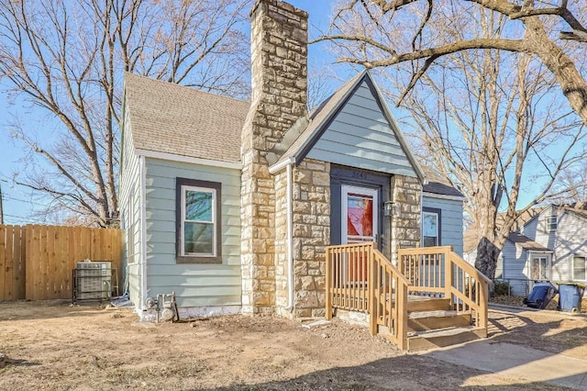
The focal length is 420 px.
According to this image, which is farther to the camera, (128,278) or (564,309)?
(564,309)

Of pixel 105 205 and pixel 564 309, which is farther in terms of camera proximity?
pixel 105 205

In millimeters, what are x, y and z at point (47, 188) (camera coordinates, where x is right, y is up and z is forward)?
(-9832, 275, 16594)

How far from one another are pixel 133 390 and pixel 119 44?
16.9 meters

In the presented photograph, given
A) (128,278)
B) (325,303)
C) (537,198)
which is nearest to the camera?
(325,303)

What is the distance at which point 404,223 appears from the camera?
8023 millimetres

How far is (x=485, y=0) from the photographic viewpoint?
6.12m

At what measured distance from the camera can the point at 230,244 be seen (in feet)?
25.4

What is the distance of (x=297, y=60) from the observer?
8297mm

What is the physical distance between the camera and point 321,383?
3799 mm

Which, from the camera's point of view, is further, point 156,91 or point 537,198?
point 537,198

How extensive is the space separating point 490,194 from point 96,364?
48.0ft

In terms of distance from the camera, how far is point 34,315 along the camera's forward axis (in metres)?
7.40

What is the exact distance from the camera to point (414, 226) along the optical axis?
8.16m

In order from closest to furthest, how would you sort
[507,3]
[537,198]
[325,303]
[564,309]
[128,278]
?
[507,3]
[325,303]
[128,278]
[564,309]
[537,198]

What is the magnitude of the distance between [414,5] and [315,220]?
34.9 feet

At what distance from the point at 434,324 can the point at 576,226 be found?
71.4 feet

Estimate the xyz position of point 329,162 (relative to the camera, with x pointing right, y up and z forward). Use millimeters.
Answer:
(645, 580, 7398)

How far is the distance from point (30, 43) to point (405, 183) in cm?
1588

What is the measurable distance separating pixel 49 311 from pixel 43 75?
12.0 m

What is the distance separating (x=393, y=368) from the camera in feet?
14.5

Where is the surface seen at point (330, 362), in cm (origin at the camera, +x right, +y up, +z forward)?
(41, -183, 456)

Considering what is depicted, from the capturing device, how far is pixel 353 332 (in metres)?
5.88
